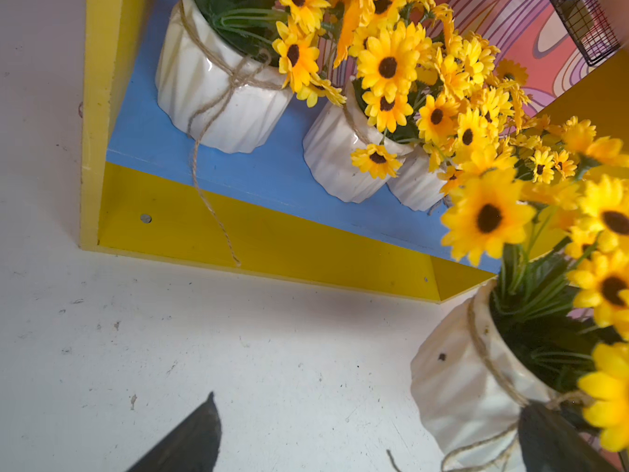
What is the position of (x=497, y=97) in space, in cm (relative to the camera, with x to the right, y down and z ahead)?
(14.2, -10.0, 22.4)

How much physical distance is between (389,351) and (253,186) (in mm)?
302

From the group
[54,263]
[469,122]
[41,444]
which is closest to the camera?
[469,122]

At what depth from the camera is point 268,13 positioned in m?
0.19

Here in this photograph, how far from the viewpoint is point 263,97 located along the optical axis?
9.06 inches

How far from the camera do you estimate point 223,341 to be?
344 millimetres

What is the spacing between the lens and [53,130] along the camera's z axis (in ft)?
1.19

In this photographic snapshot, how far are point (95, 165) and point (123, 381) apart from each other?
16.9 centimetres

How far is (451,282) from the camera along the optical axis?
52.5 centimetres

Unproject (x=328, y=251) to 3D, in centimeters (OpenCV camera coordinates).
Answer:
(2.4, 2.1, 45.4)

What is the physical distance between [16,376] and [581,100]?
66.5cm

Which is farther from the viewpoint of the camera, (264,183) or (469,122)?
(264,183)

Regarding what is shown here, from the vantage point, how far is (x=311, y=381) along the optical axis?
36.8 cm

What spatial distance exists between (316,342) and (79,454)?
0.22m

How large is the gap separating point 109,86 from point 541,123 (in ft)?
1.42

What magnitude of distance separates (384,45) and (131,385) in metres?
0.32

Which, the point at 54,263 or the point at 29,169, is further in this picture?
the point at 29,169

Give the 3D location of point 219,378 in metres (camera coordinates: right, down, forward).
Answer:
(-0.090, 0.132, 0.327)

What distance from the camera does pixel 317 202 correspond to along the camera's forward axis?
0.981 ft

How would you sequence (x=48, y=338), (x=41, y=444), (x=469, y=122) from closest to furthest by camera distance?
(x=469, y=122)
(x=41, y=444)
(x=48, y=338)

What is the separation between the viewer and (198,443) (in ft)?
0.29

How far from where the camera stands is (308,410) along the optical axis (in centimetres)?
35.2

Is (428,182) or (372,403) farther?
(372,403)
